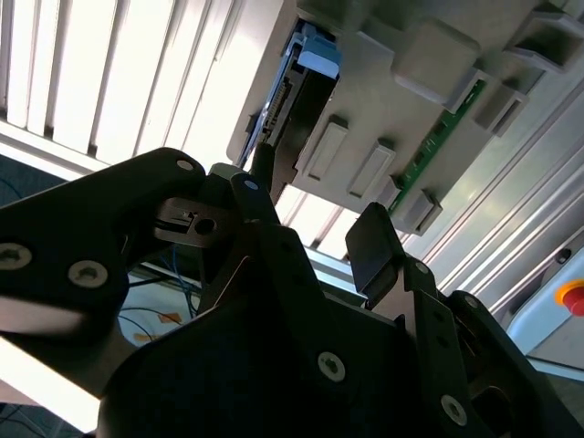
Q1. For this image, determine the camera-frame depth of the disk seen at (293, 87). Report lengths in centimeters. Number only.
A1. 15.4

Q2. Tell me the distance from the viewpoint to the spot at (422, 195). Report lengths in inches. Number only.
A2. 13.4

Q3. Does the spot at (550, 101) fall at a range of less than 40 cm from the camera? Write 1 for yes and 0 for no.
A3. 1

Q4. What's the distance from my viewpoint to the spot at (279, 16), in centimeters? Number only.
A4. 27.1

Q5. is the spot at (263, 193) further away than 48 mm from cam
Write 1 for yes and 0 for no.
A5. 1

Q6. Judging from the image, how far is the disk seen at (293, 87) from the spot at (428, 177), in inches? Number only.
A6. 8.8

